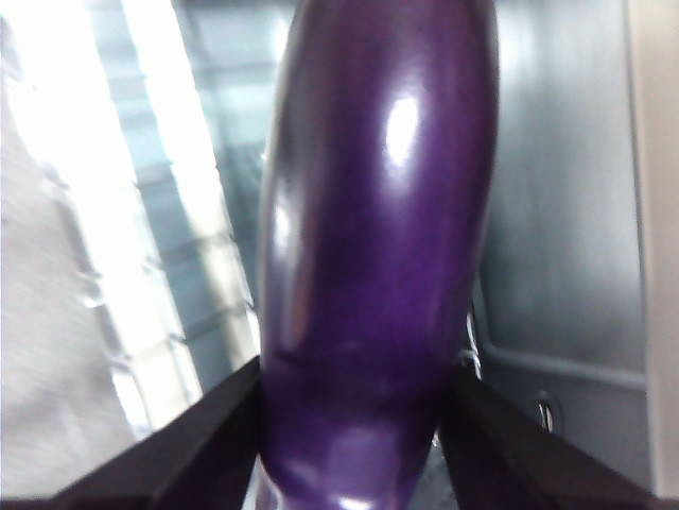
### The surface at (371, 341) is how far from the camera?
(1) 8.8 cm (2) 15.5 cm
1

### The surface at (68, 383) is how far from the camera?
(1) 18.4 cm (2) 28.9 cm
1

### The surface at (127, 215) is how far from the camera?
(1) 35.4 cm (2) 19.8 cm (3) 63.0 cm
2

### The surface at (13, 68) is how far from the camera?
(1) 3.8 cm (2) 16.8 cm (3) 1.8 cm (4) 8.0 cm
2

